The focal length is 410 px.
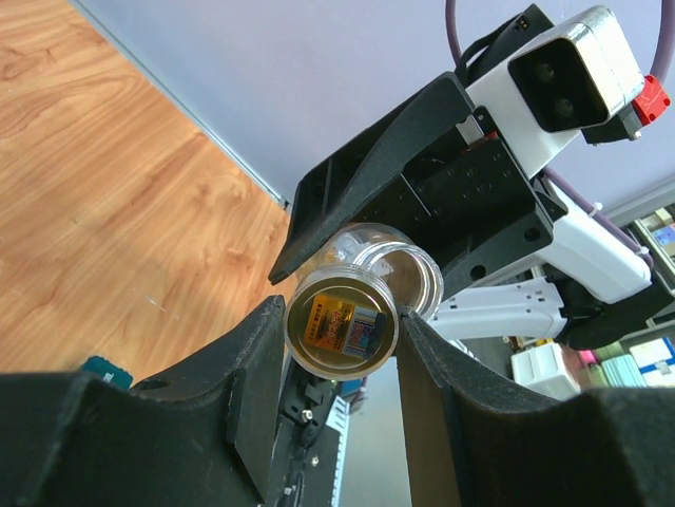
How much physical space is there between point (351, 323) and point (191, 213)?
434mm

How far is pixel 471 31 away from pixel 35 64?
535 mm

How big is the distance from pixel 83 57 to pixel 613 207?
0.838 meters

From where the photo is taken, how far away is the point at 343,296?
137 mm

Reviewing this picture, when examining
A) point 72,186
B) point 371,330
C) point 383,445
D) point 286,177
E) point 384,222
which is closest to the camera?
point 383,445

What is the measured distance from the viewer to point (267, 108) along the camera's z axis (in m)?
0.675

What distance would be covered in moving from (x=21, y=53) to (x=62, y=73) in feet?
0.125

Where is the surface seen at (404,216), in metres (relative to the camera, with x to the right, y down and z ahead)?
(0.034, -0.023, 0.232)

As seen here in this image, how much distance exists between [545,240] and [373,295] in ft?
0.383

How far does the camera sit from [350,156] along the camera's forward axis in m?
0.215

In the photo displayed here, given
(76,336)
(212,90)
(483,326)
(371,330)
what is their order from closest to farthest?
1. (371,330)
2. (76,336)
3. (483,326)
4. (212,90)

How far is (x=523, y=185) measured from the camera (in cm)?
20.6

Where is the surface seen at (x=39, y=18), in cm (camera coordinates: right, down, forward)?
(-35.5, -27.8, 47.6)

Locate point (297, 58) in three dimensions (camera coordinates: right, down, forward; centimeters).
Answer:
(-7.0, -30.1, 62.1)

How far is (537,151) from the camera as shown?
0.686ft

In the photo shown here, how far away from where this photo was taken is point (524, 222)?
0.203 meters

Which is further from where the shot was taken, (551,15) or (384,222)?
(551,15)

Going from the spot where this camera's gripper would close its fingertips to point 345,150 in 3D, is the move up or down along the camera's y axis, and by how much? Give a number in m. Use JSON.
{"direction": "up", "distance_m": 0.074}

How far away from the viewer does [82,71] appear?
0.490m

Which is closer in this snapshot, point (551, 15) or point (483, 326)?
point (483, 326)

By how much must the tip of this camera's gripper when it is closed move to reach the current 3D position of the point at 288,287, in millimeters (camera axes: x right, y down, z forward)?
(-80, 26, 455)

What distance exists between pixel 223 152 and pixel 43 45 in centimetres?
24.2

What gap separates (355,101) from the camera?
0.652 m

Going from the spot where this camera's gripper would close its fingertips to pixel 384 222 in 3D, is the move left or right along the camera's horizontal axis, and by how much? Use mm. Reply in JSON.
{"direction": "right", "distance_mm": 24}

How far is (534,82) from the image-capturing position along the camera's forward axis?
188 millimetres

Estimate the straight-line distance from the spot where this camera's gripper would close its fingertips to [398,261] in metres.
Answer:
0.032

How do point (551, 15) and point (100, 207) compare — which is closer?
point (100, 207)
